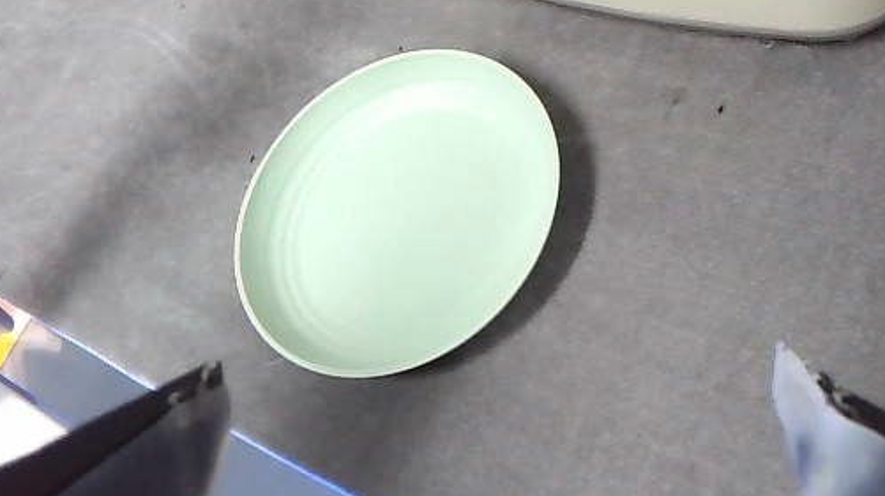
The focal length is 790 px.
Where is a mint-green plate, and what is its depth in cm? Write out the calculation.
Position in the image: (400, 205)
Endpoints: (268, 342), (526, 85)
Size in the image = √((526 - 268)² + (342 - 85)²) = 364 px
Physical size ≈ 19.6 cm
Depth = focal length · physical size / size in the image = 790 · 19.6 / 364 = 42.5 cm
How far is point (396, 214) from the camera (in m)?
0.453
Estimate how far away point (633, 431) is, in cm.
36.1
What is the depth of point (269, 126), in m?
0.529
